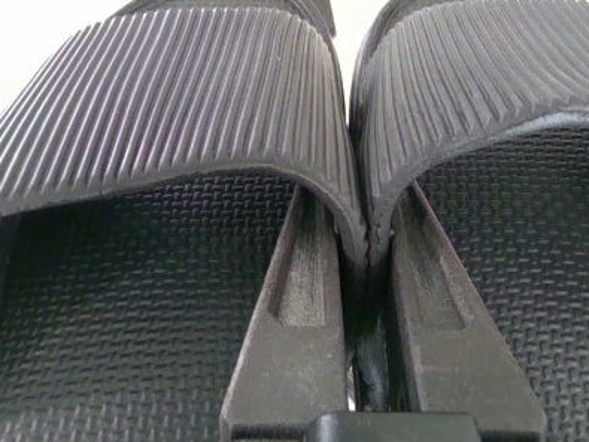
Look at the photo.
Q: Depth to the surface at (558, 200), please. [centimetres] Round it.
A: roughly 12 cm
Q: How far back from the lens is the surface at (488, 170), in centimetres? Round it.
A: roughly 12 cm
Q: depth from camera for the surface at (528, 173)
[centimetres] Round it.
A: roughly 12 cm
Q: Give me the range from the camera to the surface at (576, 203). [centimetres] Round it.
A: roughly 12 cm
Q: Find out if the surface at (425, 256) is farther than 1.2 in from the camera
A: yes
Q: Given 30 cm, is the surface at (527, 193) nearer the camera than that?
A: yes
